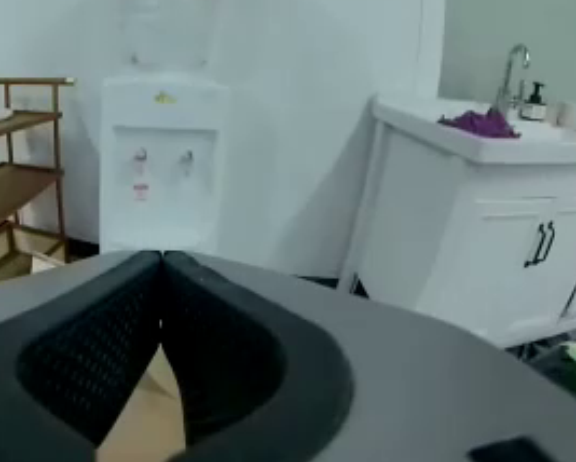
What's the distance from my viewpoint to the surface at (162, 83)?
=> 610 millimeters
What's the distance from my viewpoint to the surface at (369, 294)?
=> 1185 millimeters
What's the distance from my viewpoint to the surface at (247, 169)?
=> 1147 millimeters
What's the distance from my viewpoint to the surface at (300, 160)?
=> 1154 millimeters
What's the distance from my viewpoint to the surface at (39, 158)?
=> 1041 millimeters
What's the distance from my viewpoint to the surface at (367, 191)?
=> 1186 millimeters
